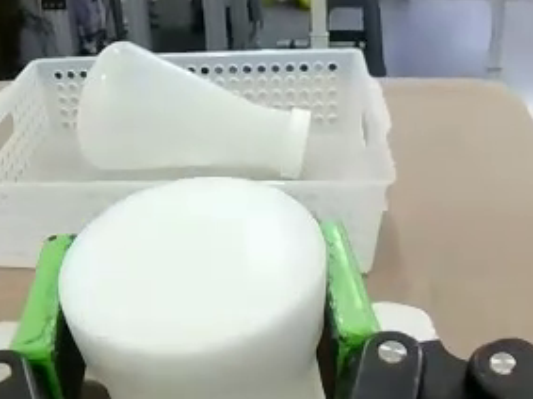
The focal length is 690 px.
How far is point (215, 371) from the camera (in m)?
0.107
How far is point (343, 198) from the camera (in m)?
0.377
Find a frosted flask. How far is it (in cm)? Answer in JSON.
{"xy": [151, 115], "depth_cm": 50.4}
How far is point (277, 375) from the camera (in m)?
0.112
